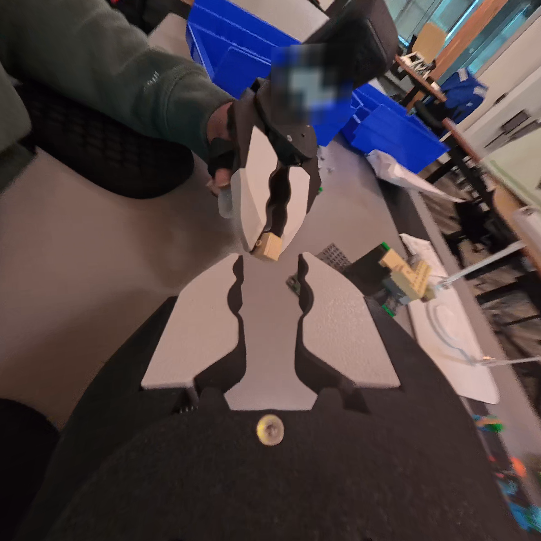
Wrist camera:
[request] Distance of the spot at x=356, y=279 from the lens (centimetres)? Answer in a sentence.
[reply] The z-distance from the camera to the spot at x=356, y=279 is 32.6 centimetres.
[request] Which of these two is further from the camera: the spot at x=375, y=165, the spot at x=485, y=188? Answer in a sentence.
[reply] Of the two, the spot at x=375, y=165 and the spot at x=485, y=188, the farther is the spot at x=485, y=188.
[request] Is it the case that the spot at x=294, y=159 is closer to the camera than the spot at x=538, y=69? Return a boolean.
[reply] True
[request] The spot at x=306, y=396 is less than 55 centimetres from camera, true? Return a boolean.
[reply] True
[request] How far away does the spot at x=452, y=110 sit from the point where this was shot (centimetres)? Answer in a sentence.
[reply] The estimated depth of the spot at x=452, y=110 from the camera is 317.5 centimetres.
